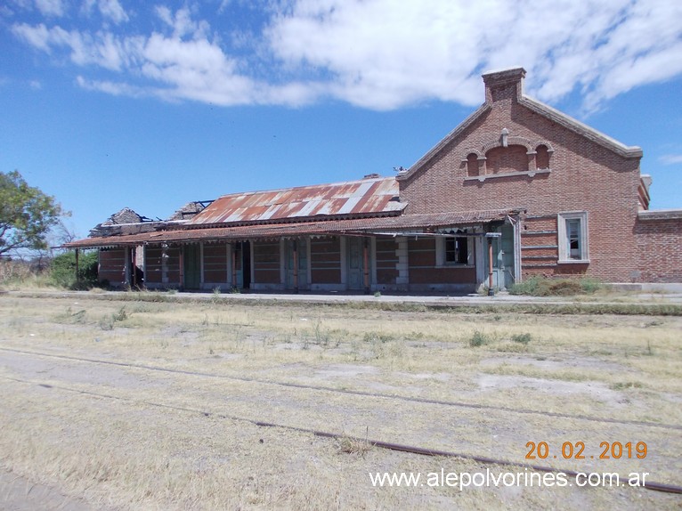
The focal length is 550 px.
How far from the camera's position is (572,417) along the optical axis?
18.7 ft

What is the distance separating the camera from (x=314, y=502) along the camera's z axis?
3951 millimetres

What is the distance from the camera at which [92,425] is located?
5.76 metres

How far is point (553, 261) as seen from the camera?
20547mm

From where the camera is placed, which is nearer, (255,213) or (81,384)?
(81,384)

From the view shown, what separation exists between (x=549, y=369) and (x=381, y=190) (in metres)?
19.0

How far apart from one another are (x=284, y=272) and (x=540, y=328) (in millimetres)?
15196

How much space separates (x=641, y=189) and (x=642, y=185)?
35 centimetres

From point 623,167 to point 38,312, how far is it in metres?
21.8

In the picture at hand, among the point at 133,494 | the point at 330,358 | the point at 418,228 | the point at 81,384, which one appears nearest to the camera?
the point at 133,494

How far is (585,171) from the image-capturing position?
19984 mm

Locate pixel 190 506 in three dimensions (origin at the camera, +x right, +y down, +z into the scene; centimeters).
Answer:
(-109, 183, 400)

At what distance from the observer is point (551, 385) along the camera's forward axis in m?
7.21

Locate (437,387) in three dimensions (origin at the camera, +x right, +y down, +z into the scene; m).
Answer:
(1.27, 1.73, 7.18)

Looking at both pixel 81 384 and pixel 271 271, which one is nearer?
pixel 81 384

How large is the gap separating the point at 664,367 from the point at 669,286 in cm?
1224

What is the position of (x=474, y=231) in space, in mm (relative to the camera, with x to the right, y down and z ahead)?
(5099, -904, 20984)

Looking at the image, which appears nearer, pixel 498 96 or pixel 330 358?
pixel 330 358

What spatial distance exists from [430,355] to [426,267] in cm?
1306

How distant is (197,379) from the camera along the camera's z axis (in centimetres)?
786

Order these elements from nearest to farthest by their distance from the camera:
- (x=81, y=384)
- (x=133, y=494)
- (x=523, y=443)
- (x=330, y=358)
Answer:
(x=133, y=494) < (x=523, y=443) < (x=81, y=384) < (x=330, y=358)

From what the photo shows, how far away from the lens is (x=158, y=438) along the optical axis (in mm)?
5340

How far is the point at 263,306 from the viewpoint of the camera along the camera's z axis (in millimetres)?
20234
